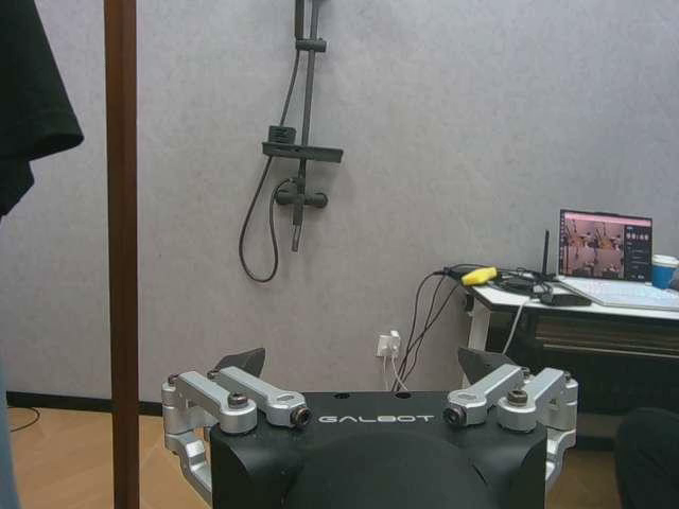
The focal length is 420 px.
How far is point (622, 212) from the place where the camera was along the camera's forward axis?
5.140ft

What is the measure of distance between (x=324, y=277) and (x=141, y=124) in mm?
871

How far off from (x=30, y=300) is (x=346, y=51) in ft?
5.045

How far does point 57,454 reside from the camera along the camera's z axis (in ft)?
4.703

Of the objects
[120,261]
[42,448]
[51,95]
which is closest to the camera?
[51,95]

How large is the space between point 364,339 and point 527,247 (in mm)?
722

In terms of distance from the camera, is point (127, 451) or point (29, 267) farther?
point (29, 267)

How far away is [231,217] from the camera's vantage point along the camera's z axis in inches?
61.62

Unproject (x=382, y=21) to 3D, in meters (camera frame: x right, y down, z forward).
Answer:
(0.142, -0.833, 1.447)

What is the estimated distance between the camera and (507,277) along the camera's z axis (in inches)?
53.73

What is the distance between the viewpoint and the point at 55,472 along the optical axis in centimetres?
135.6

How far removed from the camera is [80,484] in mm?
1314

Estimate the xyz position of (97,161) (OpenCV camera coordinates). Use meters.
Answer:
(-0.903, -0.364, 1.529)

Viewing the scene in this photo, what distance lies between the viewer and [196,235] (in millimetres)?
1577

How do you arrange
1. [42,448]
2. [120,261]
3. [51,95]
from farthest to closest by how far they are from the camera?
[42,448]
[120,261]
[51,95]

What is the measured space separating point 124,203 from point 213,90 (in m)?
0.885

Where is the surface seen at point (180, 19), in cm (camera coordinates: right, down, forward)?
(-56.2, -84.2, 144.5)

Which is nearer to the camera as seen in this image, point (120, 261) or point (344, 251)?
point (120, 261)

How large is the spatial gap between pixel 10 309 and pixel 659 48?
8.566 ft

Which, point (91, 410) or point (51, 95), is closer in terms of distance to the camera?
point (51, 95)

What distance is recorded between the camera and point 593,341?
3.822ft

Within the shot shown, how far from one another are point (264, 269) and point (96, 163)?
28.84 inches

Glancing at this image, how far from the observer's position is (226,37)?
4.772 ft
